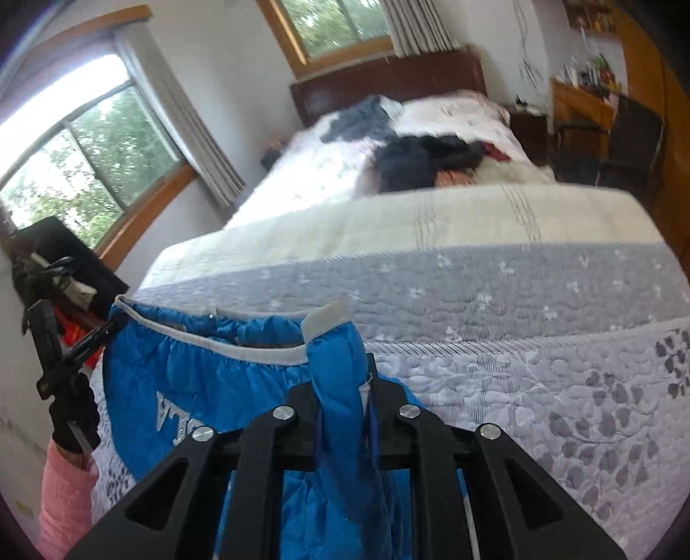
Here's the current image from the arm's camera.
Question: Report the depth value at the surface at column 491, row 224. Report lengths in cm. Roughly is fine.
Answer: 37 cm

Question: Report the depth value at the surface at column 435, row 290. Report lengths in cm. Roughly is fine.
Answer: 33 cm

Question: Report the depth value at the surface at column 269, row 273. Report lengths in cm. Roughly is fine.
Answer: 48 cm

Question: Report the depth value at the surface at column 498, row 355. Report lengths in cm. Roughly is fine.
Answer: 25 cm

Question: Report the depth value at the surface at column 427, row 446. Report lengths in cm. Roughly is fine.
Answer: 6 cm

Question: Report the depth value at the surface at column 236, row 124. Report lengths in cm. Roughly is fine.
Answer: 202 cm

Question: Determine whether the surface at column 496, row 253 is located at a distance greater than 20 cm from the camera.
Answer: yes

